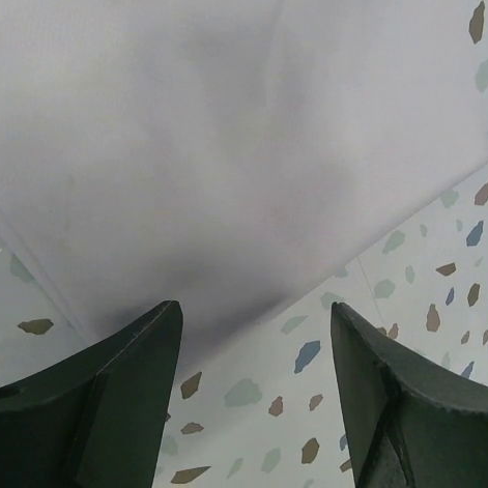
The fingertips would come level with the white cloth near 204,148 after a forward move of 5 centimeters.
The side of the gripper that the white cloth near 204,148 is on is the left.
